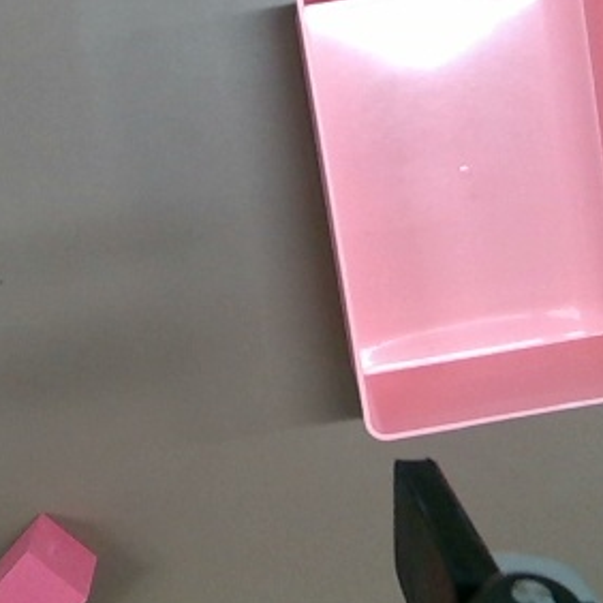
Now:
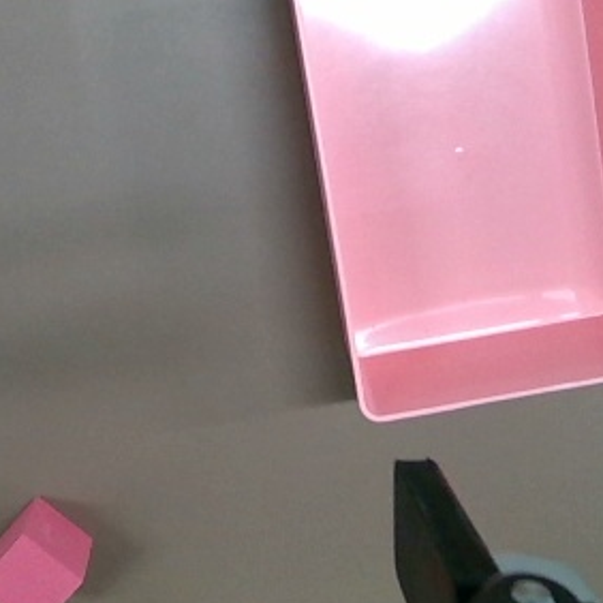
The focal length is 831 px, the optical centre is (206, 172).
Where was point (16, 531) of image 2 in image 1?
[20, 548]
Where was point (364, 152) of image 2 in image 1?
[370, 170]
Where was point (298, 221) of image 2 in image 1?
[303, 238]
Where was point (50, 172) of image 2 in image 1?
[57, 188]
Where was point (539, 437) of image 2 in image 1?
[545, 456]
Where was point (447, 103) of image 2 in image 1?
[453, 122]
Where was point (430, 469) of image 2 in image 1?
on the gripper
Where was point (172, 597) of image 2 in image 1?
out of view
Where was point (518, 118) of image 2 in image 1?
[523, 137]
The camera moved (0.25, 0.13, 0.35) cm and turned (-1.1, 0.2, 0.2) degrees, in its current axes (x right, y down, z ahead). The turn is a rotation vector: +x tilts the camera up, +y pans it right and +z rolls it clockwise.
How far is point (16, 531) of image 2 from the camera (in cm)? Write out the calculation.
Match in image 1: (20, 548)
Lens distortion: small
With the camera's turn undone = (20, 548) rotated by (1.1, -0.2, -0.2) degrees = (20, 530)
Disparity in x = 20 − 16 = 4 px, too small to triangulate
Depth ≈ 64.1 cm
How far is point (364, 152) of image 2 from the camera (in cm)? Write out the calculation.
Match in image 1: (370, 170)
Lens distortion: small
With the camera's turn undone = (370, 170) rotated by (1.1, -0.2, -0.2) degrees = (367, 153)
Disparity in x = 367 − 364 = 3 px, too small to triangulate
Depth ≈ 64.6 cm
